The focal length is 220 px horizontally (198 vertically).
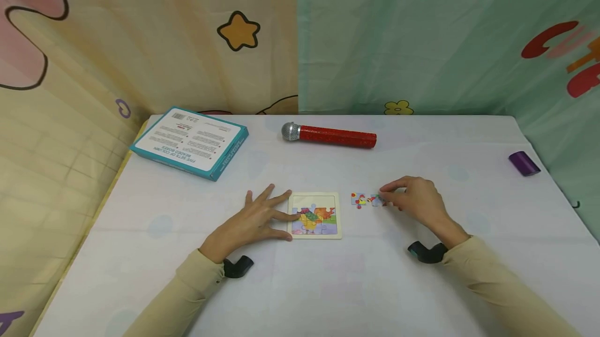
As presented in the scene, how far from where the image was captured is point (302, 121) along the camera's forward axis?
23.12 inches

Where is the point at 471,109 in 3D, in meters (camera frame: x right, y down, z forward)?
(0.500, -0.195, 0.642)

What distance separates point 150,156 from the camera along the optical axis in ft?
1.698

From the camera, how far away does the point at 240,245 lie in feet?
1.193

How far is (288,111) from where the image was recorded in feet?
2.106

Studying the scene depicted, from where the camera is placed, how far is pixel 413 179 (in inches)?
15.44

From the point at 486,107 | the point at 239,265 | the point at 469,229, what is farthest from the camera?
the point at 486,107

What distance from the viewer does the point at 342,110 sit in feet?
2.169

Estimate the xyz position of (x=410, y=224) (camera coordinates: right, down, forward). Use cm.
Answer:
(22.2, 12.7, 44.6)

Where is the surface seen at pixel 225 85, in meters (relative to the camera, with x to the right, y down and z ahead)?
(-0.207, -0.248, 0.586)

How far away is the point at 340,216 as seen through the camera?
1.488 feet

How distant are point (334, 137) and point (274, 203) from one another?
0.789 feet

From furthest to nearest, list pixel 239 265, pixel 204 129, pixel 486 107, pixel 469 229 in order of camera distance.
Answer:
pixel 486 107, pixel 204 129, pixel 469 229, pixel 239 265

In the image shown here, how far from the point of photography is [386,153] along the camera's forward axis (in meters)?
0.545

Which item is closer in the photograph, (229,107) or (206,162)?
(206,162)

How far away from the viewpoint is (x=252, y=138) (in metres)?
0.565

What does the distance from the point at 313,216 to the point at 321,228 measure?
0.030 metres

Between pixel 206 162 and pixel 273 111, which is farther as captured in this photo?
pixel 273 111

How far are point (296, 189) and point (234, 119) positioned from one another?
304 mm

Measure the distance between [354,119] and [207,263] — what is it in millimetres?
498

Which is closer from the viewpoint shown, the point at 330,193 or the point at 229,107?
the point at 330,193

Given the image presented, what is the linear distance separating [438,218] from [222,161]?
1.449 ft

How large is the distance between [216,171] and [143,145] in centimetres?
19.8
